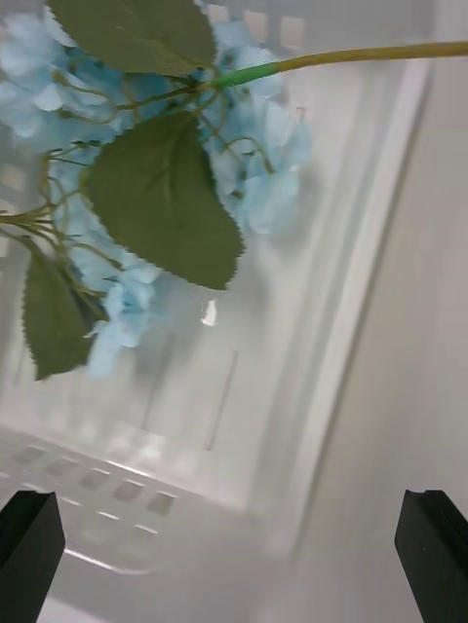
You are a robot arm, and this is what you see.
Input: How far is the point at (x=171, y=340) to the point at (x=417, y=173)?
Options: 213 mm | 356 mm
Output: 213 mm
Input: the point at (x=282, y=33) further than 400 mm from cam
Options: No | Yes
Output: No
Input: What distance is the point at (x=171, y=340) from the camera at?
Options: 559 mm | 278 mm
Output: 278 mm
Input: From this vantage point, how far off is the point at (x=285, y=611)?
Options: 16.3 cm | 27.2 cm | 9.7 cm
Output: 27.2 cm
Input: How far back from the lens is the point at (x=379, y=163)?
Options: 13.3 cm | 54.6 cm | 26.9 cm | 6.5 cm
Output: 26.9 cm
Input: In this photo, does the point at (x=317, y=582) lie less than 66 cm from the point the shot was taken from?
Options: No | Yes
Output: Yes
